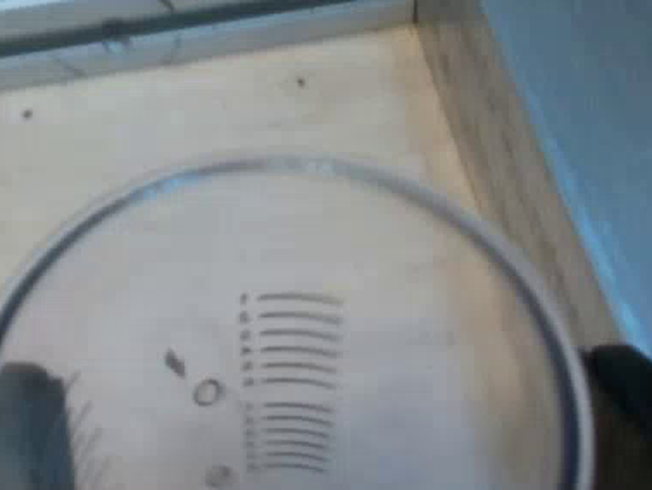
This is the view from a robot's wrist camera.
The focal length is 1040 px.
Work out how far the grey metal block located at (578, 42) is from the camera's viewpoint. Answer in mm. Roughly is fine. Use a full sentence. The grey metal block located at (578, 42) has a depth from the camera of 213 millimetres.
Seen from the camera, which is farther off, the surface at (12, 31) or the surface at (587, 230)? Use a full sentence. Of the surface at (12, 31) and the surface at (587, 230), the more remote from the camera is the surface at (12, 31).
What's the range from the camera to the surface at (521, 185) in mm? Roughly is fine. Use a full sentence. The depth at the surface at (521, 185) is 213 millimetres.
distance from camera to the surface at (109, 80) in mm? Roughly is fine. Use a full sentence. From where the picture was taken, the surface at (109, 80) is about 279 millimetres away.
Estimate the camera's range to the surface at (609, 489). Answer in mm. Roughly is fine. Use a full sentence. The surface at (609, 489) lies at roughly 107 millimetres from the camera.
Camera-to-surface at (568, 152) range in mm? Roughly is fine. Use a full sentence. Relative to the camera, the surface at (568, 152) sits at a depth of 197 millimetres.
